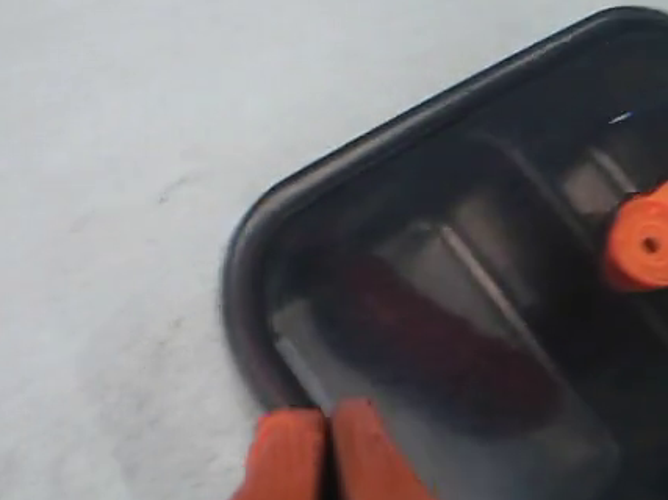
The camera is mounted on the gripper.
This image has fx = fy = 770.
If I'm looking through this camera, how far away is the spot at (60, 472)? Measure in centimeters. Tell me briefly. About 23.3 centimeters from the camera.
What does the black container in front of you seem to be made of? It seems to be made of smooth, shiny plastic.
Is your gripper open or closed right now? Closed, or very nearly
Compute the depth of the point at pixel (509, 121) in camera coordinates. Measure in centimeters. Tell me briefly. 25.8 centimeters from the camera.
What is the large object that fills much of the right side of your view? A dark tray or container
